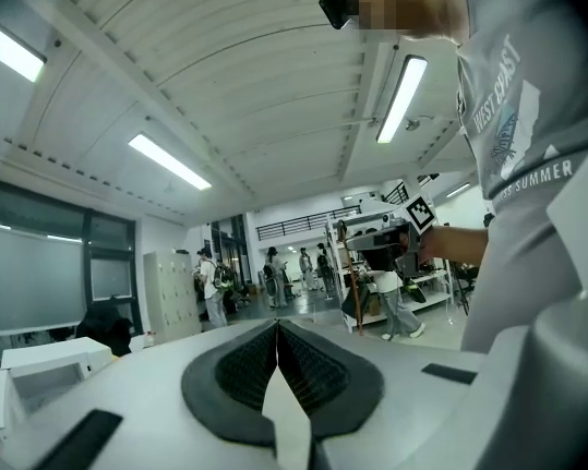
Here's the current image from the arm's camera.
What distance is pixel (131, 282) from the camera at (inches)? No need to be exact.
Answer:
81 in.
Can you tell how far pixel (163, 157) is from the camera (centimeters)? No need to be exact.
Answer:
127 cm.
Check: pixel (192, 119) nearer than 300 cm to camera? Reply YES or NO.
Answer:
YES.
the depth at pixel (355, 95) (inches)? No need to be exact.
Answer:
59 in.
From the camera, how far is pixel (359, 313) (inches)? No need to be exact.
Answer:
74 in.
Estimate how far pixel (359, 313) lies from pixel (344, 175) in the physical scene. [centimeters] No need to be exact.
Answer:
234 cm.
